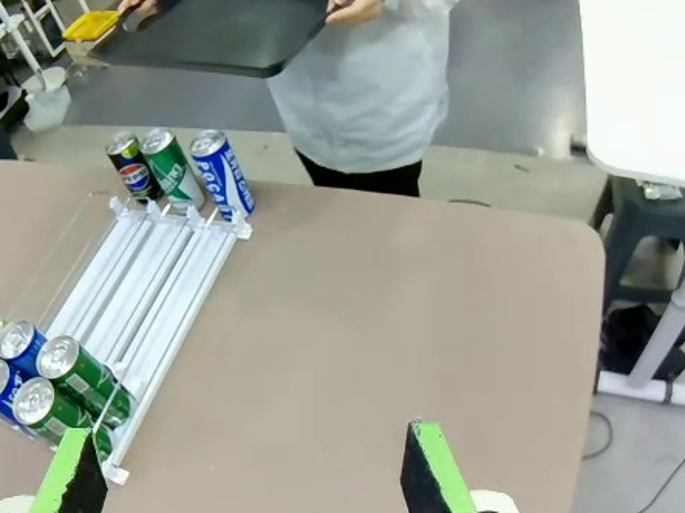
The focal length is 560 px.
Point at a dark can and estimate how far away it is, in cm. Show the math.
Location: (126, 146)
Opposite edges: (116, 133), (149, 200)
Apparent span = sqrt((149 - 116)^2 + (200 - 133)^2) = 75 px
Actual span: about 11.3 cm
Depth = focal length * actual span / apparent span = 560 * 11.3 / 75 = 84.4 cm
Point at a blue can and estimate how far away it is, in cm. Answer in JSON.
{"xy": [19, 345], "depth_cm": 56.7}
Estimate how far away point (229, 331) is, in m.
0.680
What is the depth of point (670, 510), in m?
1.044
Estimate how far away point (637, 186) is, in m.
1.199
